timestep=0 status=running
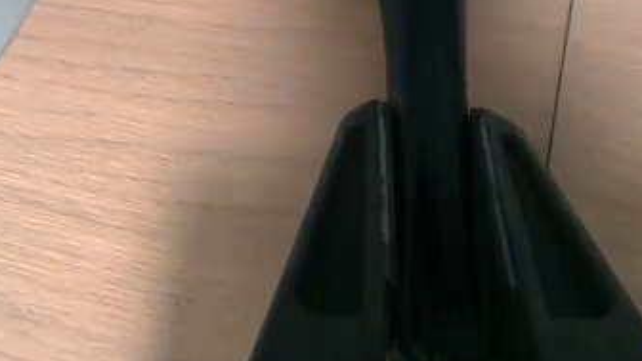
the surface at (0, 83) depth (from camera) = 16.6 cm
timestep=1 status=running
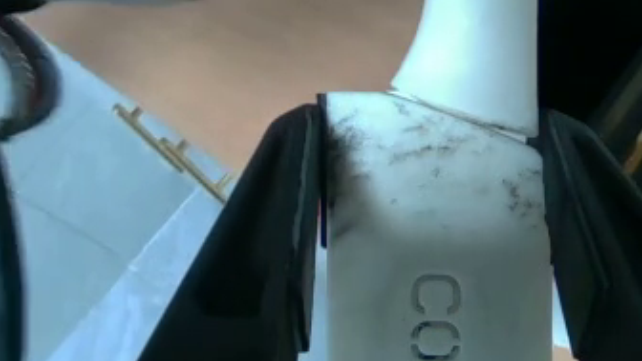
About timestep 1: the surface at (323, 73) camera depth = 57.3 cm
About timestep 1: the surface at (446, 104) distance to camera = 13.9 cm
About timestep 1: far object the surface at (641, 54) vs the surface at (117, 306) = the surface at (117, 306)
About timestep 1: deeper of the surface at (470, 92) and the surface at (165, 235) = the surface at (165, 235)
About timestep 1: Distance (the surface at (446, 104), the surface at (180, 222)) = 158.3 cm
